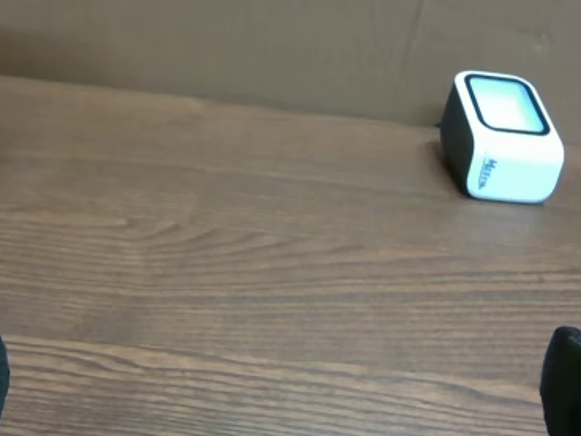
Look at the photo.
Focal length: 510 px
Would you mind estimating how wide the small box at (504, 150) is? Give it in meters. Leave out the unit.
0.113
